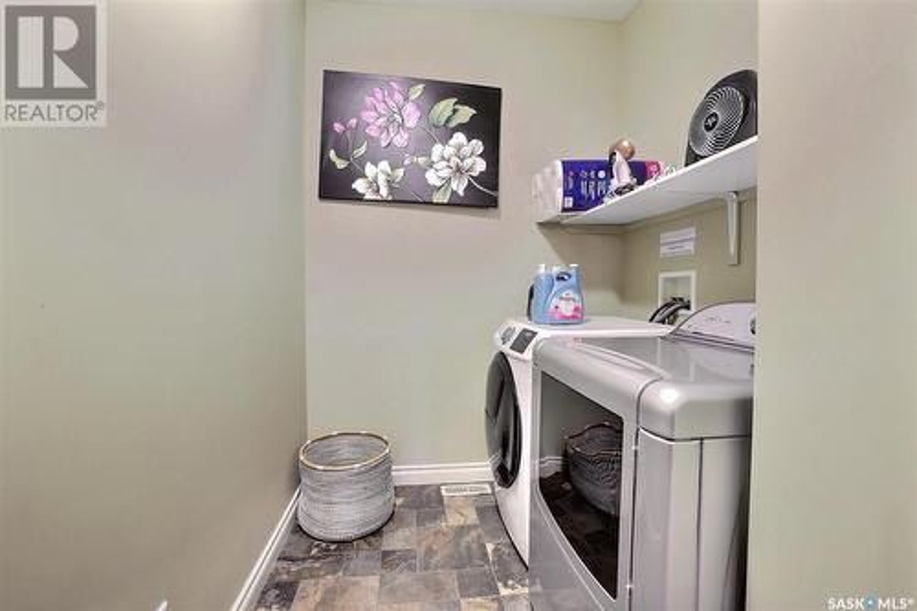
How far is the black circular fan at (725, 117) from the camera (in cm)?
107.3
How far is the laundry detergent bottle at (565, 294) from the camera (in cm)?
151.9
